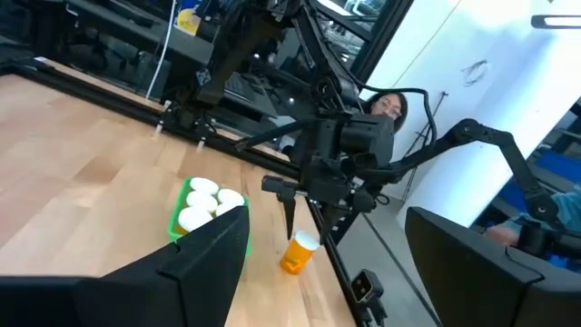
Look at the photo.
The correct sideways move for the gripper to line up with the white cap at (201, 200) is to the left.
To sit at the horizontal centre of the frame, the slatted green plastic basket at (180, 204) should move right.
